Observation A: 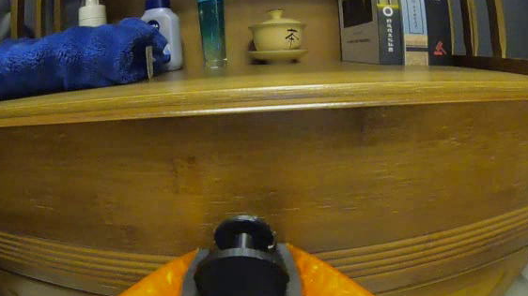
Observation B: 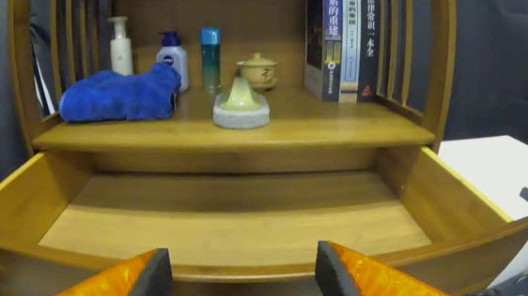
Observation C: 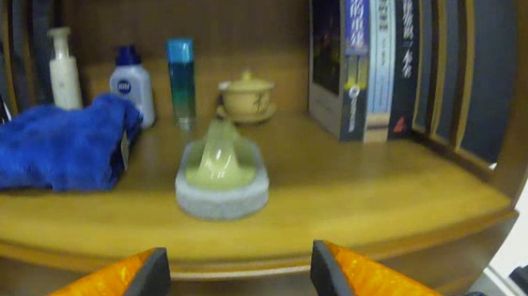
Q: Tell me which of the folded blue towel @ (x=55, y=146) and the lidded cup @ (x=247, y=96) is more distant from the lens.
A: The lidded cup
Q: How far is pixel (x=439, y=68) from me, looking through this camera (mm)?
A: About 317 millimeters
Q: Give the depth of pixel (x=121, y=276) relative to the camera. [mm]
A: About 109 millimeters
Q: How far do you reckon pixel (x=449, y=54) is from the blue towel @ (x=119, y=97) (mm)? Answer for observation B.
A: About 451 millimeters
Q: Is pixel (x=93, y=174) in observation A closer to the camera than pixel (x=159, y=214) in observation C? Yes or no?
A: Yes
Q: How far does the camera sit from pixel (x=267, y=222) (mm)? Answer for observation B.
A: About 398 millimeters
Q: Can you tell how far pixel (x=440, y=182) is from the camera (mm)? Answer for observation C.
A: About 273 millimeters
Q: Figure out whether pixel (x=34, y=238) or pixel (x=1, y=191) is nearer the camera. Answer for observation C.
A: Pixel (x=34, y=238)
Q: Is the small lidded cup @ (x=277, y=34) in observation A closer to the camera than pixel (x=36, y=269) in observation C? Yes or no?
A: No
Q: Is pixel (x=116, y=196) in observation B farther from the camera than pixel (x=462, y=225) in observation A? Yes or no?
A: Yes
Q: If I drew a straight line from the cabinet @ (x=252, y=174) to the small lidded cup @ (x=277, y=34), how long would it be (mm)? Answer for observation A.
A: About 316 millimeters
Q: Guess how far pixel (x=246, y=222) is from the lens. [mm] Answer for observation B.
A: About 400 millimeters
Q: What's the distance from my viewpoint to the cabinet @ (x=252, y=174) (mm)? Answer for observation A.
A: About 158 millimeters
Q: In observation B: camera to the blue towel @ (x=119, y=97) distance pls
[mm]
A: About 389 millimeters
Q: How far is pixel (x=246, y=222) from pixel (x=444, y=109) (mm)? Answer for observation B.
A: About 319 millimeters
